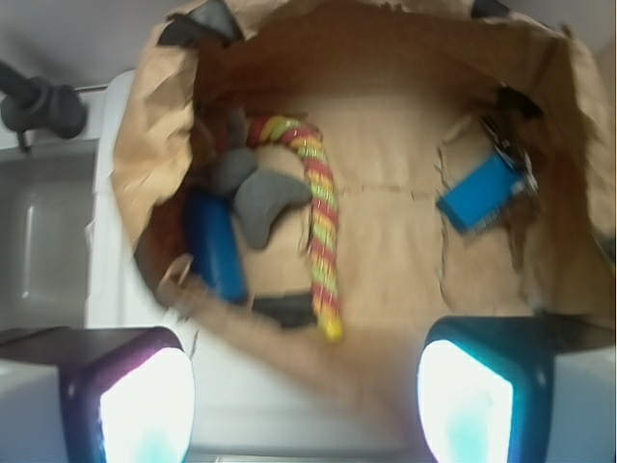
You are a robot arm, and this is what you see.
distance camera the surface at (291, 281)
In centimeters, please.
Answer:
22.6 cm
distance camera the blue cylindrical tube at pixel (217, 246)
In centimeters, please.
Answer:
20.7 cm
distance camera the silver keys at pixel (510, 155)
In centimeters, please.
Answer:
21.7 cm
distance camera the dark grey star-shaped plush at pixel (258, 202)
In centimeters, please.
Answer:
20.2 cm
